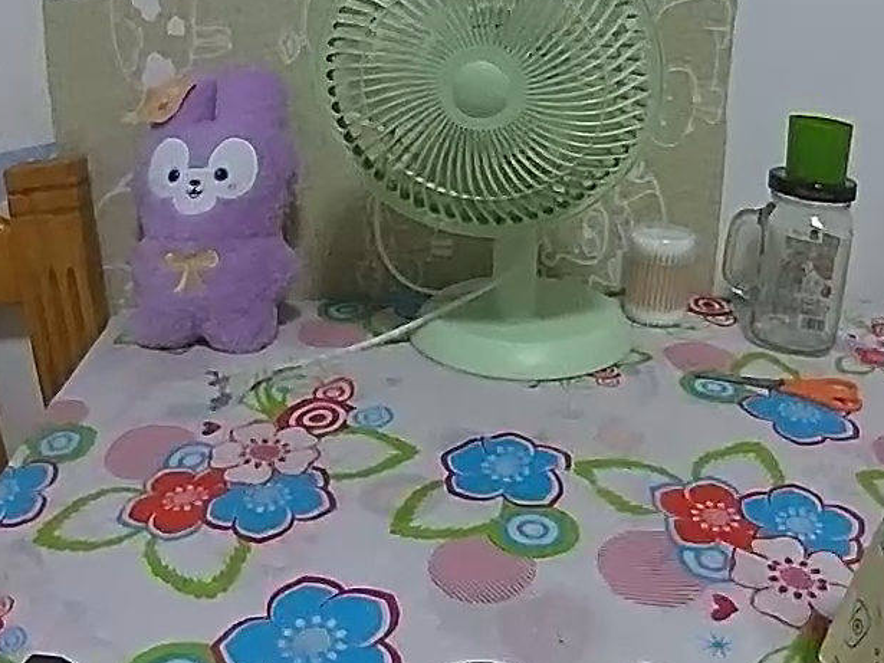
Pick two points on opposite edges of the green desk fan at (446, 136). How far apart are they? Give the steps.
Actual size: about 19.6 cm
Edge pixels: (332, 124), (635, 157)
Size in the image = sqrt((635 - 332)^2 + (157 - 124)^2) = 305 px
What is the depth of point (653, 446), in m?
0.545
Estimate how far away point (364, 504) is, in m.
0.489
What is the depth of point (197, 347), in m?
0.682
